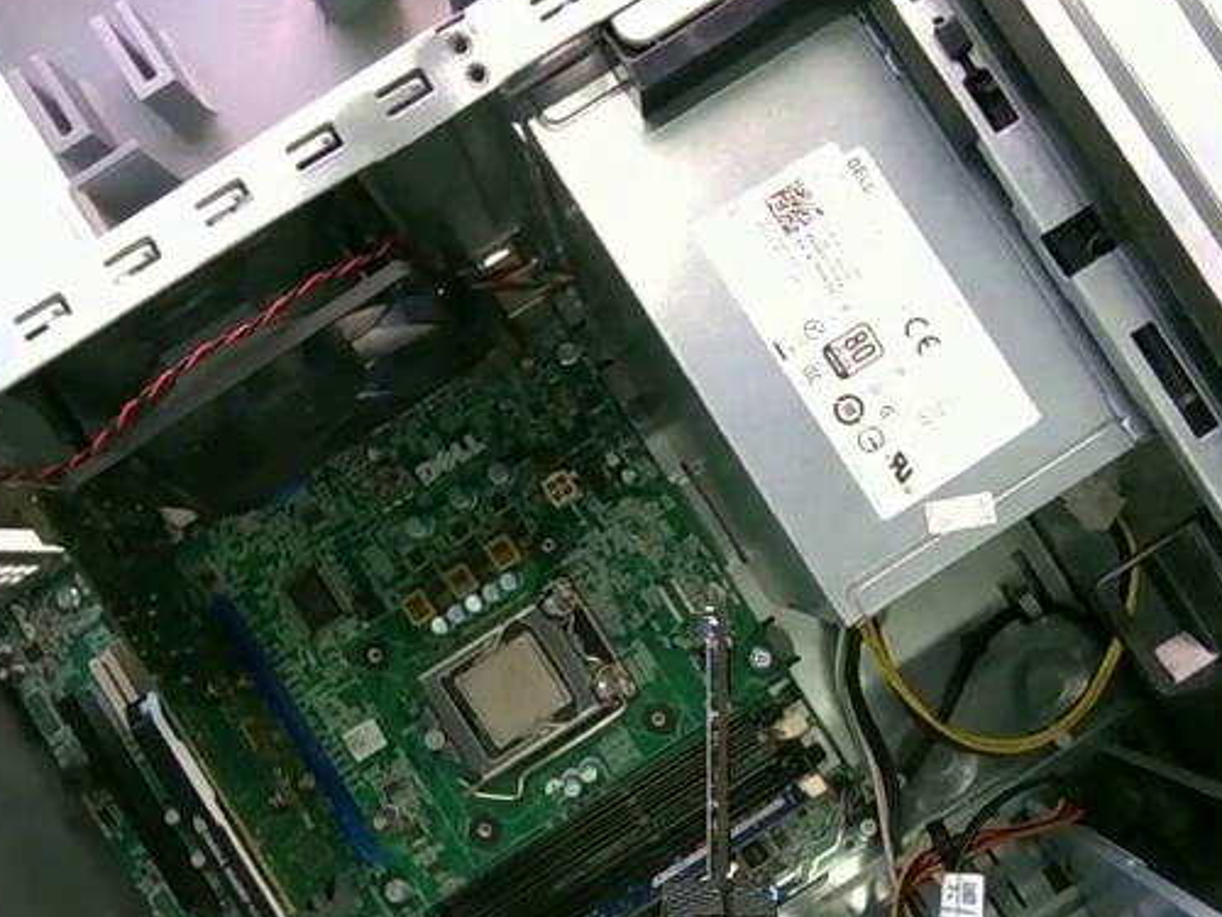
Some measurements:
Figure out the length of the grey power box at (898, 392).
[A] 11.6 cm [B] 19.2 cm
A
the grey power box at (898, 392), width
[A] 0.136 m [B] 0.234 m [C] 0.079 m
C
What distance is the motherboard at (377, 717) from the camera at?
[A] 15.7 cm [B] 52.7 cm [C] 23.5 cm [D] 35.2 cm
D
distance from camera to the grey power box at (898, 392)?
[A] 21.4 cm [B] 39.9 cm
A
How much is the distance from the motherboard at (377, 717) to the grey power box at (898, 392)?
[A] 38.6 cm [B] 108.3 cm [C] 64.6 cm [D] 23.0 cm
D
